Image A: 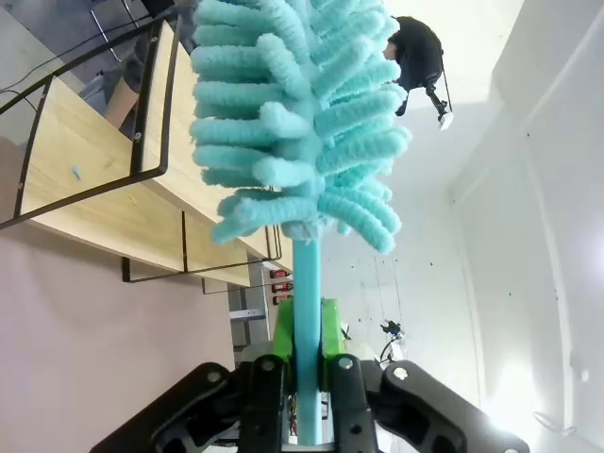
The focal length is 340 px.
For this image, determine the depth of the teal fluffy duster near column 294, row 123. 9.4 cm.
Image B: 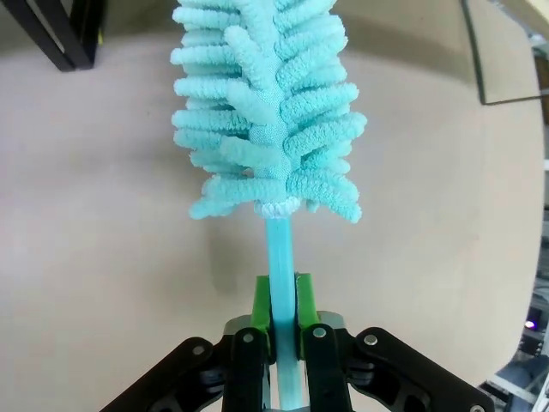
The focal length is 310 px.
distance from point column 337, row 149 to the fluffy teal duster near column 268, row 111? 2.8 cm.
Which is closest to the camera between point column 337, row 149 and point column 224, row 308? Point column 337, row 149.
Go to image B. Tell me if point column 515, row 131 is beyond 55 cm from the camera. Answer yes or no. No.
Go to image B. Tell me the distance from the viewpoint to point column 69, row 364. 18.3 cm.
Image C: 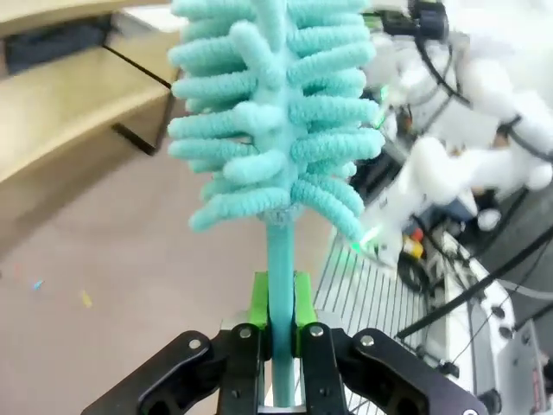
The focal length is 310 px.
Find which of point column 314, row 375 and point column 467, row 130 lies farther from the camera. Point column 467, row 130.
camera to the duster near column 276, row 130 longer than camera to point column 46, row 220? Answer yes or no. No.
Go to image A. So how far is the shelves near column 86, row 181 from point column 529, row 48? 249.5 cm.
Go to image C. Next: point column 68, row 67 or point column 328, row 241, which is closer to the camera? Point column 68, row 67.
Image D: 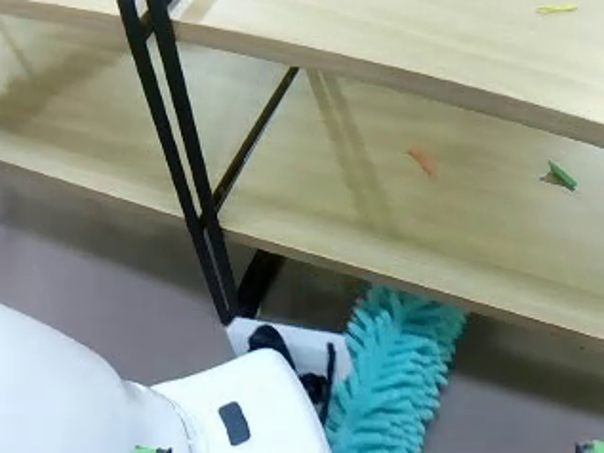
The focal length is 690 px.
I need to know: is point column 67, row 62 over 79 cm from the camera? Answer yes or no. No.
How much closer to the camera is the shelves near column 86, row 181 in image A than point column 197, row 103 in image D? 14.9 cm.
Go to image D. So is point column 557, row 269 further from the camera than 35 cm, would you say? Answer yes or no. Yes.
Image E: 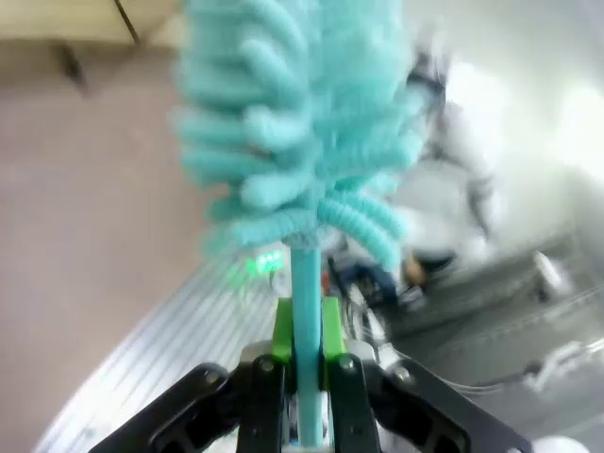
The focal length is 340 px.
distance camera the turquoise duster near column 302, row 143 9.2 cm.
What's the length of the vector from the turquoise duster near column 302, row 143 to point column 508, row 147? 358.9 cm.
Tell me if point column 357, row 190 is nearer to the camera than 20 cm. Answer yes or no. Yes.
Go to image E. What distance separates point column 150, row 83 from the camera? 67.9 cm.
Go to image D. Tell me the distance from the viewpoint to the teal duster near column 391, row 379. 50.2 cm.
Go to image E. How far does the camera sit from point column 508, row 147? 292.3 cm.
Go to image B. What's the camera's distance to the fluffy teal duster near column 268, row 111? 9.5 cm.
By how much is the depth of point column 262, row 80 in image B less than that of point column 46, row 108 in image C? 25.0 cm.
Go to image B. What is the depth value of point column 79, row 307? 18.3 cm.
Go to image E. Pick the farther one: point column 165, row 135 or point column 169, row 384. Point column 165, row 135.
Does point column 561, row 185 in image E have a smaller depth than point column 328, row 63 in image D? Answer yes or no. No.
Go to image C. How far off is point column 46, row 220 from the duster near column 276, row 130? 48.9 cm.
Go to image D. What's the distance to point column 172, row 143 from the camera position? 40.7 cm.
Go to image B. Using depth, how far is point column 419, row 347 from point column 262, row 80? 33.8 cm.
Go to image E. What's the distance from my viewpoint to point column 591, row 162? 210.4 cm.
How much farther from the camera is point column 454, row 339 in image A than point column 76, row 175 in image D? 271.5 cm.
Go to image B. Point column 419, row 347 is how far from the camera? 30.7 cm.
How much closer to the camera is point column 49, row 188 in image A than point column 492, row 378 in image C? 41.4 cm.
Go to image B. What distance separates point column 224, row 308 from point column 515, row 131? 43.3 cm.
